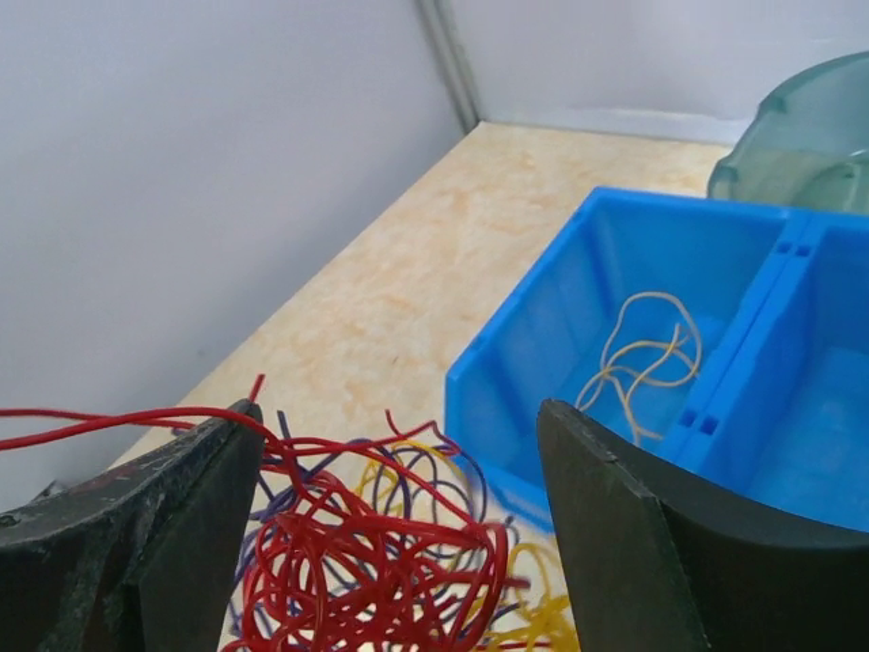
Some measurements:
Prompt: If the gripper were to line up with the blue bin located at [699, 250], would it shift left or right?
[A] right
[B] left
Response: [A]

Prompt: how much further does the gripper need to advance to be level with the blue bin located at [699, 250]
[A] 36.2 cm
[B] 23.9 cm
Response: [B]

